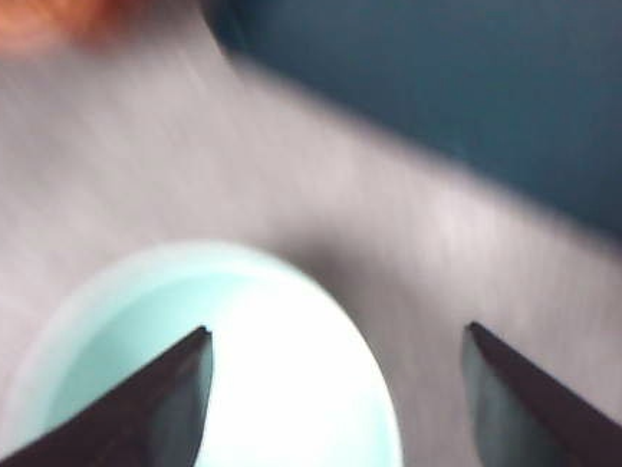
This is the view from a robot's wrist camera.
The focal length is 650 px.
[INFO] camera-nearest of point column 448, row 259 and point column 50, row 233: Point column 448, row 259
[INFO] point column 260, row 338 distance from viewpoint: 0.252 m
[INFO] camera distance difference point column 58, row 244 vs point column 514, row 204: 0.045 m
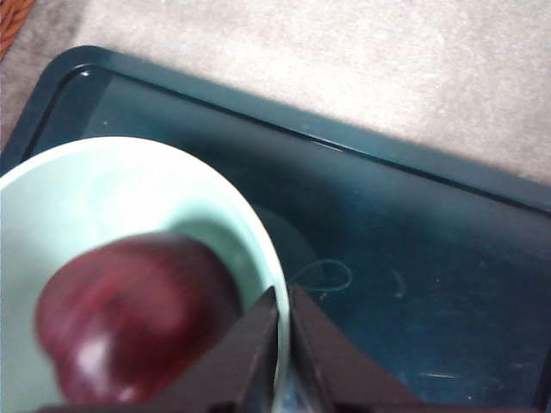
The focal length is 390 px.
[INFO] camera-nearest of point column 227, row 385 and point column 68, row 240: Point column 227, row 385
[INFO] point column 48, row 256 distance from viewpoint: 0.143 m
